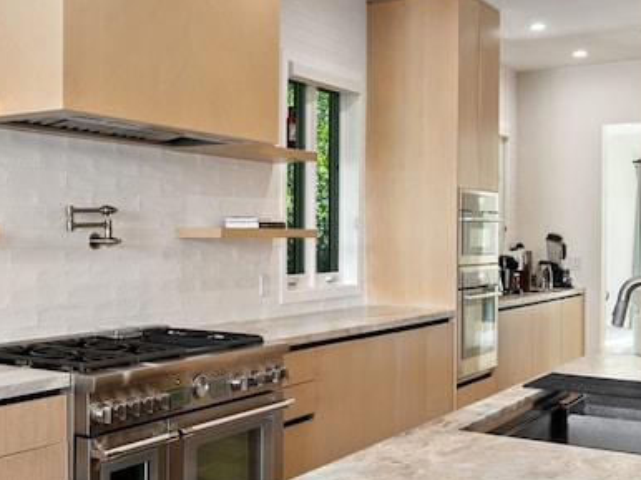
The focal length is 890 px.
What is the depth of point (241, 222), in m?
4.26
